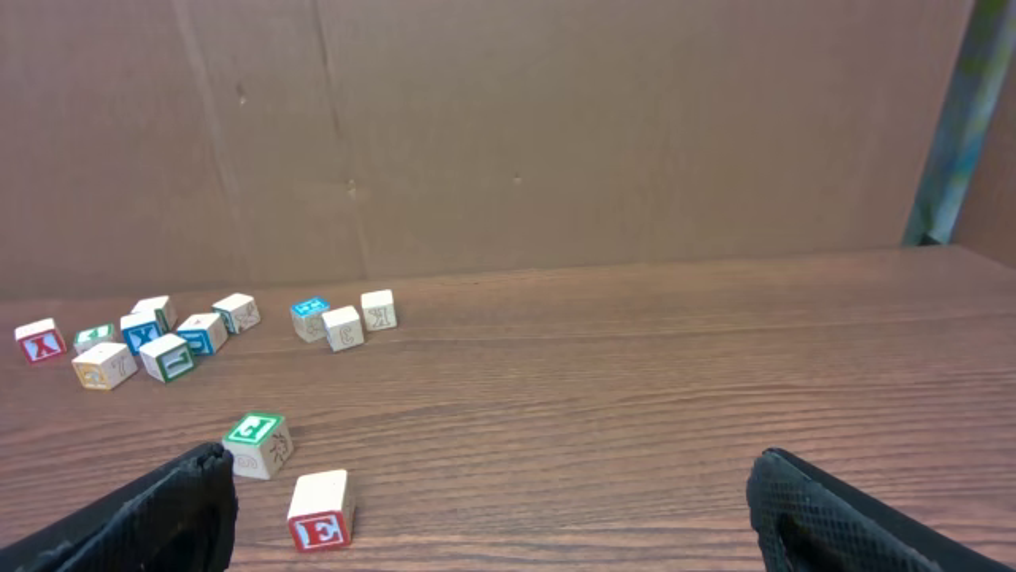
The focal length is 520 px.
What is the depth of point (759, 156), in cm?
57.5
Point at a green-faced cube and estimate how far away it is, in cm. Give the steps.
Position in the image: (259, 444)
Edges: (248, 413), (269, 478)
Size in pixels = √((269 - 248)² + (478 - 413)²) = 68 px
Physical size ≈ 4.7 cm
Distance = focal length · physical size / size in pixels = 520 · 4.7 / 68 = 35.9 cm
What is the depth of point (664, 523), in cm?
29.8
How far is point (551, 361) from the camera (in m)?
0.454
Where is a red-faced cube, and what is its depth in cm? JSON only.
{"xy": [40, 340], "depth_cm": 50.3}
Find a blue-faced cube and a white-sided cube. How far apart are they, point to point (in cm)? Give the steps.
Blue-faced cube: pixel (305, 310), depth ≈ 50.3 cm
White-sided cube: pixel (103, 366), depth ≈ 44.5 cm
Gap across the image ≈ 16.2 cm
Depth gap = 50.3 - 44.5 = 5.8 cm
Distance = √(gap across the image² + depth gap²) = √(16.2² + 5.8²) = 17.2 cm
